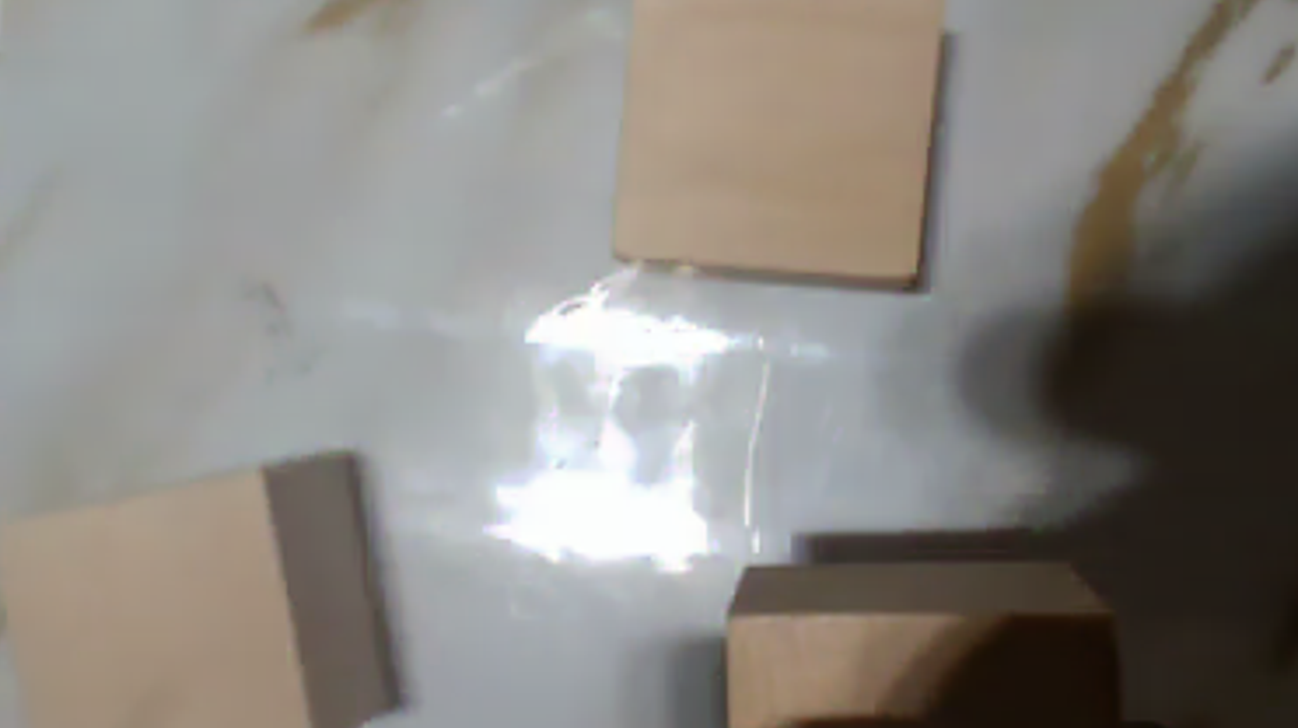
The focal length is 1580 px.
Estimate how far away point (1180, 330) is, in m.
0.28
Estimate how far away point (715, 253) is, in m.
0.24
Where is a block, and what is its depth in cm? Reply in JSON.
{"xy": [781, 54], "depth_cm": 23.9}
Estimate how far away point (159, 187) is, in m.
0.29
